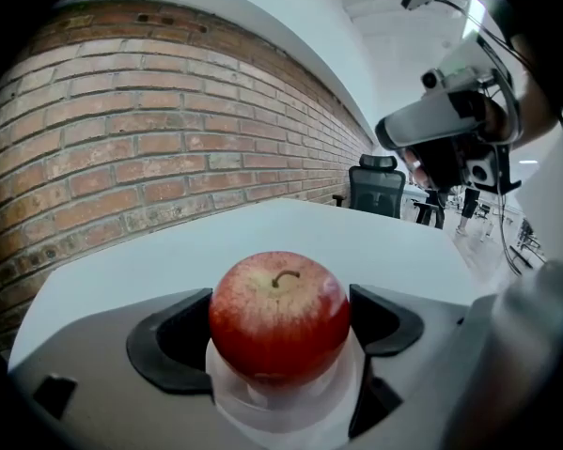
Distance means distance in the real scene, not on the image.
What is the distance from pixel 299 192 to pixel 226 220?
1.515ft

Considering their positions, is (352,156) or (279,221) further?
(352,156)

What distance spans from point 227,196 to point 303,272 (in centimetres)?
41.2

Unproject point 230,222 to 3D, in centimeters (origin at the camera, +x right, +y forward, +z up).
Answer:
(-13.0, 35.3, 0.7)

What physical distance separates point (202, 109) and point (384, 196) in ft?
4.362

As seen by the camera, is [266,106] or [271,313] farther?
[266,106]

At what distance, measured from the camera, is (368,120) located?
123.5 cm

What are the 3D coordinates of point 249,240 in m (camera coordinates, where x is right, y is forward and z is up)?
(-0.060, 0.261, -0.030)

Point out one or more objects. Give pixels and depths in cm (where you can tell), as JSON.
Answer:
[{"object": "apple", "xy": [280, 310], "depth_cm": 6.5}, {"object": "small pale plate", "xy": [285, 426]}]

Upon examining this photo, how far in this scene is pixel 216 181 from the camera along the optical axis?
1.283 feet

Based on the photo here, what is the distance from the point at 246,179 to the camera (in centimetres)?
47.0

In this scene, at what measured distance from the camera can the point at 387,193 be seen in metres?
1.022

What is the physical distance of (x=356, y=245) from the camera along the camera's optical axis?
23.1 centimetres

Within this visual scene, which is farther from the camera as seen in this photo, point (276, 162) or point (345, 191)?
point (345, 191)

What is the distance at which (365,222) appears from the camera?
1.083 ft

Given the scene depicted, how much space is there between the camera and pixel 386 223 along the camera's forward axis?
0.320m

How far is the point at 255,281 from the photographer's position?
0.078 metres

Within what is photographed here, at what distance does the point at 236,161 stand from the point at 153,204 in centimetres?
27.0
